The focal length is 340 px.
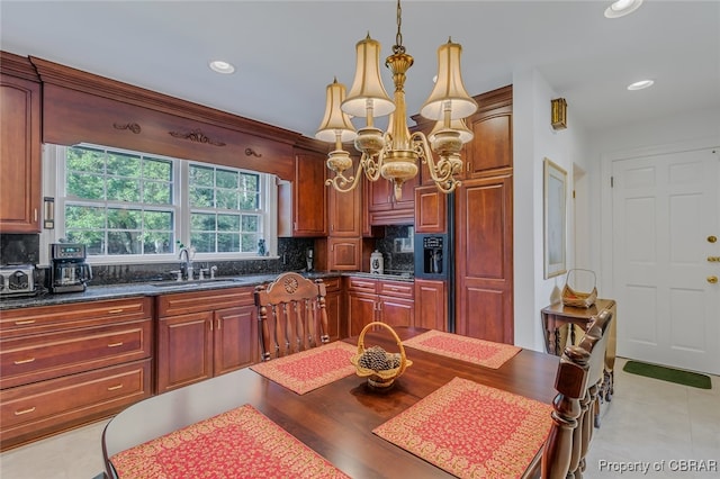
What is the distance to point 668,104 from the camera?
3098 mm

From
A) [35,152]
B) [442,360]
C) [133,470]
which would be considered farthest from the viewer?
[35,152]

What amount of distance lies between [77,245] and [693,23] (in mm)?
4284

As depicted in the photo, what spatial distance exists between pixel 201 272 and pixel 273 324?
2.02 meters

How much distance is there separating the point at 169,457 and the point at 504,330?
2.49 metres

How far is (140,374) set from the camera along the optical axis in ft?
8.39

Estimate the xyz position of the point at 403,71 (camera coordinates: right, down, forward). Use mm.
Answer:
(188, -730, 1482)

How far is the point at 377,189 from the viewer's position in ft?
13.1

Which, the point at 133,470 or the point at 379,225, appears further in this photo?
the point at 379,225

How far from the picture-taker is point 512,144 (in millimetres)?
2688

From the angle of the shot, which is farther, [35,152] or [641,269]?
[641,269]

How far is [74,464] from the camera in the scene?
1949 mm

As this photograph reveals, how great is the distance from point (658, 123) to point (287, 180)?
3894 mm

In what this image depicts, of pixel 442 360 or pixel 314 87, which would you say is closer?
pixel 442 360

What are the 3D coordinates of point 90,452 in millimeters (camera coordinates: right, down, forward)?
(-1628, 1289, 2064)

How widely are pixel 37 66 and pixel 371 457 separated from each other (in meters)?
3.18

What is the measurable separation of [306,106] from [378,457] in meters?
3.05

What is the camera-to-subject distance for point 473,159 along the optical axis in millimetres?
2943

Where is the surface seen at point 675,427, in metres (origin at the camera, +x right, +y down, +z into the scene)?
(2.09, 1.25, 2.27)

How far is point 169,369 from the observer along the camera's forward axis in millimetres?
2703

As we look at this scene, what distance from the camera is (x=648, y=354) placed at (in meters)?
3.51

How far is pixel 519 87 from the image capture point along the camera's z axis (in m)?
2.57

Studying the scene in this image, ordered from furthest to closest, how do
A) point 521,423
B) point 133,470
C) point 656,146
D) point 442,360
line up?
point 656,146, point 442,360, point 521,423, point 133,470
